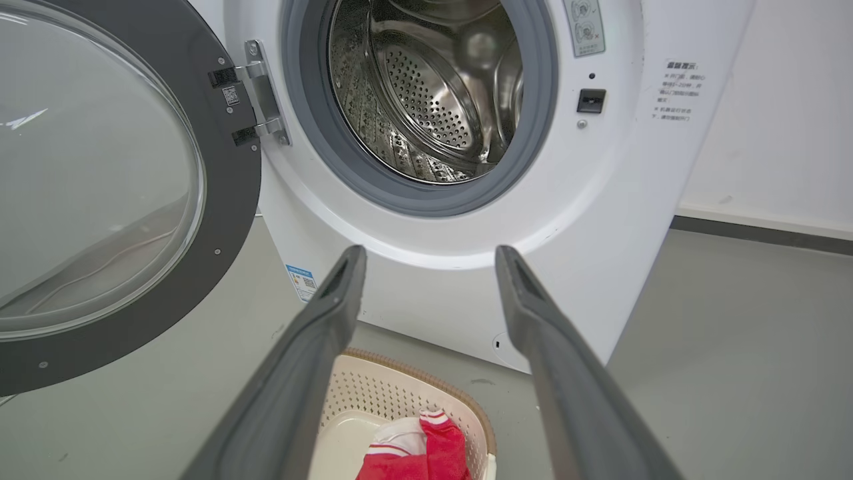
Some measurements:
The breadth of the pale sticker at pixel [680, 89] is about 3.4 centimeters.
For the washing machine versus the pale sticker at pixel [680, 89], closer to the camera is the pale sticker.
